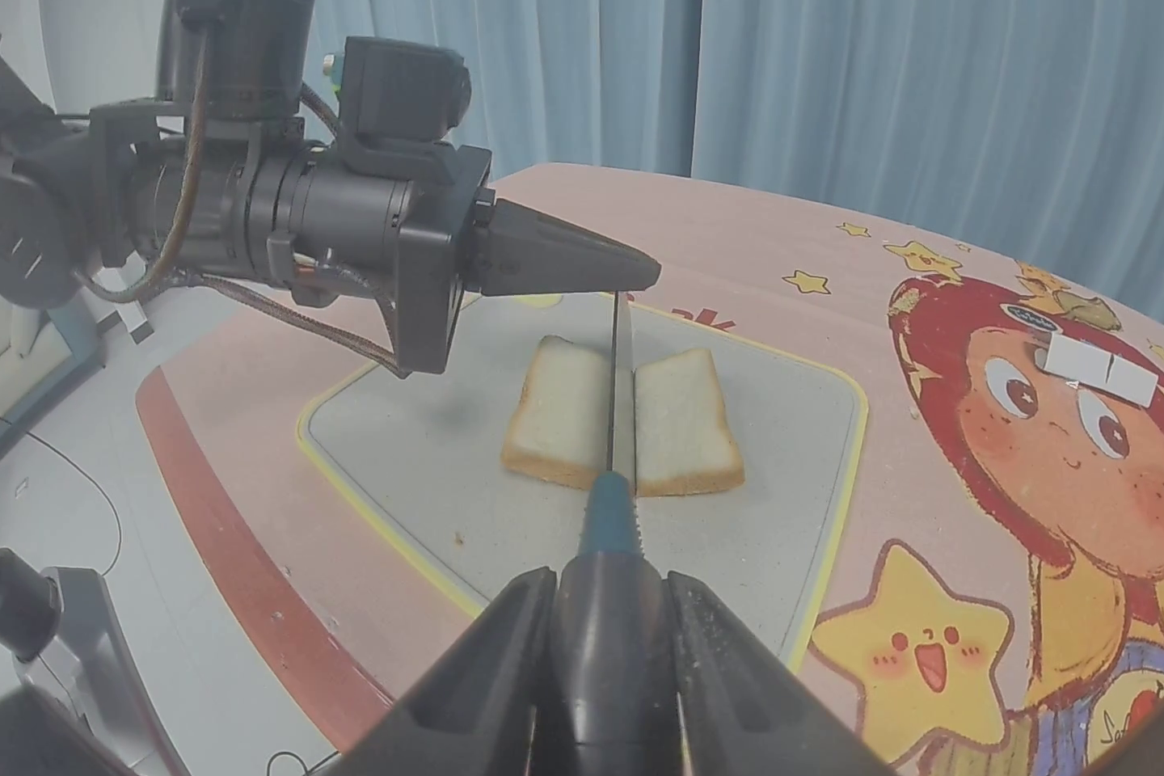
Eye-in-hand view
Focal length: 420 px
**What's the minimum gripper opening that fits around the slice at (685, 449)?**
Looks like 4.0 cm.

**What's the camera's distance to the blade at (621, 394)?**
The depth is 19.5 cm.

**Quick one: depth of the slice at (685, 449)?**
I'd say 17.1 cm.

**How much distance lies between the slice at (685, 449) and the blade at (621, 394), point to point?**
~4.2 cm

